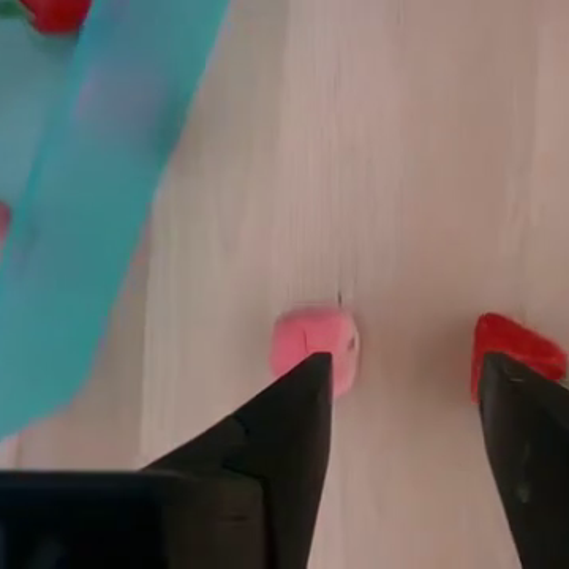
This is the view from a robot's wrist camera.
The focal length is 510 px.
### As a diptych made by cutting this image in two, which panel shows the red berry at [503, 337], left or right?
right

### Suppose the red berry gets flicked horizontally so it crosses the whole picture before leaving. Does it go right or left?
left

